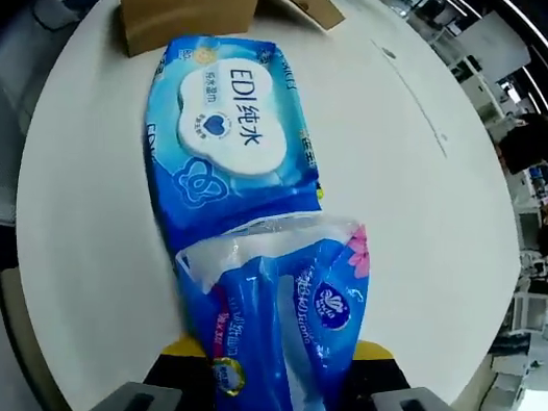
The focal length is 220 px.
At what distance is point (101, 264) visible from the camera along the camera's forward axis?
121mm

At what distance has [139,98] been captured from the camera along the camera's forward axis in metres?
0.165

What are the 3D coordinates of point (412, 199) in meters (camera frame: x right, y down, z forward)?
(0.166, -0.013, 0.230)

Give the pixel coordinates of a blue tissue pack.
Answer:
(291, 333)

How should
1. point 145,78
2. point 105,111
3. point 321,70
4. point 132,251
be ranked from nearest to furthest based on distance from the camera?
point 132,251 → point 105,111 → point 145,78 → point 321,70

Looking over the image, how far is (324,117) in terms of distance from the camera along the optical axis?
0.219 m

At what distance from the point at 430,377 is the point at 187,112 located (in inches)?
16.28

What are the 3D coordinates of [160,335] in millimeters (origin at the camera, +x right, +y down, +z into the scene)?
(-81, 89, 121)

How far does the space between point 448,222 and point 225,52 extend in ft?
1.143

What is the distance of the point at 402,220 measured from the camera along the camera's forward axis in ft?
0.705

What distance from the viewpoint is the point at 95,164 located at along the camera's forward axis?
138mm

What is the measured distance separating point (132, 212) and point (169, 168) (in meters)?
0.047

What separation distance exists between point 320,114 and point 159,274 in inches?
8.27

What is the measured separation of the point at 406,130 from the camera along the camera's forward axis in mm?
269

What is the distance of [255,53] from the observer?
0.559 feet

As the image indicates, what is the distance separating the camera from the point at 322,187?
19.1 cm

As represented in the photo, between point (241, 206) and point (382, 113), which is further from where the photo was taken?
point (382, 113)
